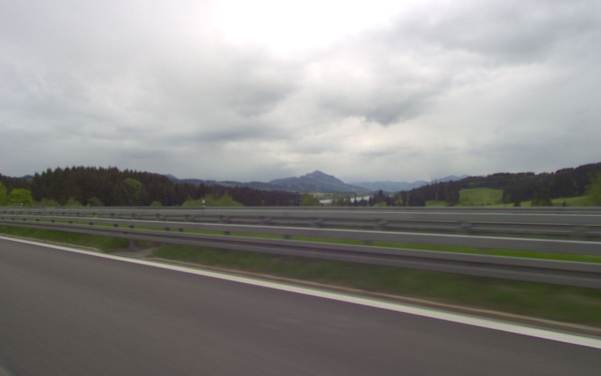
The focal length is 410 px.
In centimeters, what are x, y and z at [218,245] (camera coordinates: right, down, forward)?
(-192, 132, 967)

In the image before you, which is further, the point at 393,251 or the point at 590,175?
the point at 590,175

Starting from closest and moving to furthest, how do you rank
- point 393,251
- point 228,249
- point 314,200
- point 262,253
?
point 393,251
point 262,253
point 228,249
point 314,200

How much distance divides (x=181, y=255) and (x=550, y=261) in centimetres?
804

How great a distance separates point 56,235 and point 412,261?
1520 cm

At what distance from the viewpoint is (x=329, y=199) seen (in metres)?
36.3

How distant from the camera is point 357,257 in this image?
23.7ft

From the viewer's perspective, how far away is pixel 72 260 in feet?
37.4

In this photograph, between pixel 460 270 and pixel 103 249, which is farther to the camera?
pixel 103 249

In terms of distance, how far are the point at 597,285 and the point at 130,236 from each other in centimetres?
1175

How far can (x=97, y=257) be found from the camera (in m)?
12.1

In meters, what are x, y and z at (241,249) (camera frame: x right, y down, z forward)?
(-1.33, 1.34, 9.20)

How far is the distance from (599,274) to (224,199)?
144 feet

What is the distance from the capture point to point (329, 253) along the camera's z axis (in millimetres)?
7675

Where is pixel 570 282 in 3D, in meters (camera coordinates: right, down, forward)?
(3.36, 1.15, 5.13)

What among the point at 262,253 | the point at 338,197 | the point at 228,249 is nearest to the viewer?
the point at 262,253

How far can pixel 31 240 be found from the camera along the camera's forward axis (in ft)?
56.9

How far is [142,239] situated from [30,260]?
3.09 meters

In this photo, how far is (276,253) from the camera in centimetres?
837

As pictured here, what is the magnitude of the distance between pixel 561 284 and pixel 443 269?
1.49m

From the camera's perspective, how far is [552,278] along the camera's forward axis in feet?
17.3

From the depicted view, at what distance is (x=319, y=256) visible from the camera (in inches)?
303

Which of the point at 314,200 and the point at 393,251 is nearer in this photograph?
the point at 393,251
